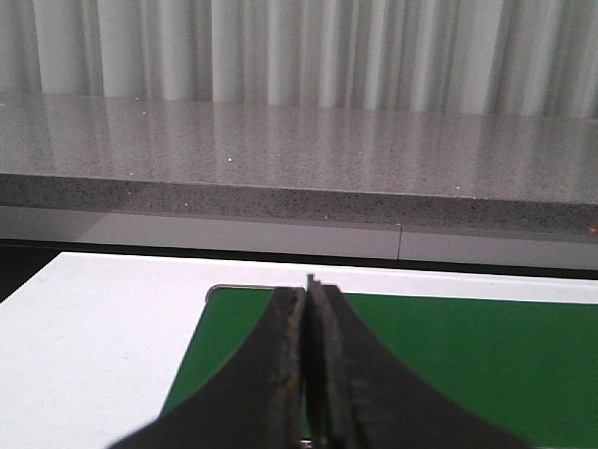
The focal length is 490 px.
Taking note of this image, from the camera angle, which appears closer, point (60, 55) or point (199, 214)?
point (199, 214)

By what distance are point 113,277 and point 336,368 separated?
0.52 meters

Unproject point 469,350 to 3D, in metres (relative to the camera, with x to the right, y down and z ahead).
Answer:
(0.116, 0.085, 0.340)

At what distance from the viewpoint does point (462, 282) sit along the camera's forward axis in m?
0.57

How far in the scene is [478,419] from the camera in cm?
6.6

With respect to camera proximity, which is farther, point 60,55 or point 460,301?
point 60,55

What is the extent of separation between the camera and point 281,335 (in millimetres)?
93

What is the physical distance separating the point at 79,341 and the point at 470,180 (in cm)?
46.6

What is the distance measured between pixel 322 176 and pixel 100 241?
0.943 feet

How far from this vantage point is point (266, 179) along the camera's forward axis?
588 mm

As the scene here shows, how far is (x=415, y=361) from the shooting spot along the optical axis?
1.075 feet

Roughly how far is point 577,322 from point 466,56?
729mm

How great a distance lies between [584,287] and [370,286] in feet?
0.80

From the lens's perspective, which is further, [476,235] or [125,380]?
[476,235]

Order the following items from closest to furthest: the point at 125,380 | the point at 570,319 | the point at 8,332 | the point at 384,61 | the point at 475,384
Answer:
the point at 475,384
the point at 570,319
the point at 125,380
the point at 8,332
the point at 384,61

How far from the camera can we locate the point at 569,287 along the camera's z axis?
1.854 ft

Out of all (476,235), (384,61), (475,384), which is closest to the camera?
(475,384)

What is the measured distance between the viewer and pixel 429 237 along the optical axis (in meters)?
0.58

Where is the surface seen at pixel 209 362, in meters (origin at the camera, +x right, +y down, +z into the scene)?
(-0.058, 0.088, 0.321)

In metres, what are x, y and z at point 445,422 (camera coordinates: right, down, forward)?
(0.019, 0.025, 0.065)

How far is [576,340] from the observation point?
353 mm

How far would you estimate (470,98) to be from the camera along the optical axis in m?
0.99

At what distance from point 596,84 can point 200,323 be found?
958 millimetres
